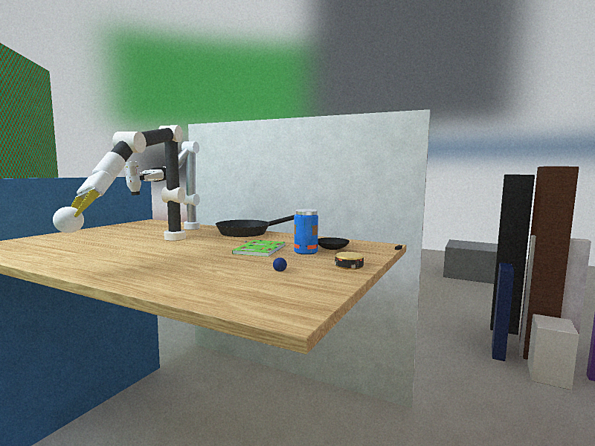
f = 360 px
What's the front-to-back distance from the book at 259,247 to the pan at 248,224, relative to the camera? (Unit: feet)
1.5

depth from camera for the jar at 306,231
(Unit: feet)
4.0

The spot at 278,161 farther than the spot at 358,245 by? (Unit: feet)
2.0

depth from camera for the can at 349,260
(Unit: feet)
3.4

The spot at 248,231 closer than 3 feet to the lens? True or false?
false

Pick the nearer of the spot at 57,236 and the spot at 515,403.
spot at 57,236

